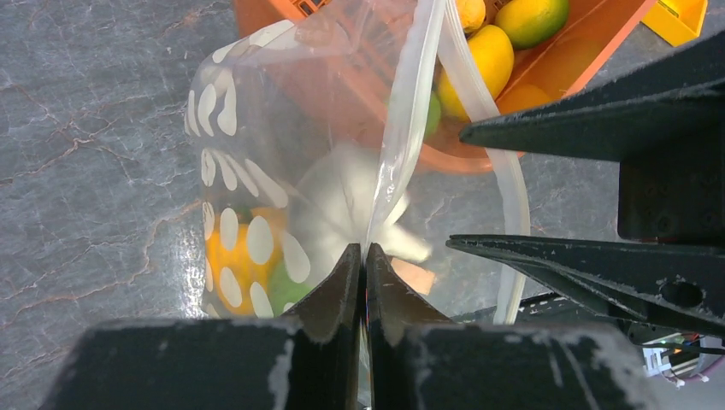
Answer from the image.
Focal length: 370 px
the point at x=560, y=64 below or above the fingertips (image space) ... Above.
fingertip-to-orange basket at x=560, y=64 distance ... 0.298 meters.
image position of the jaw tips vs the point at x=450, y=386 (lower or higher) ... Higher.
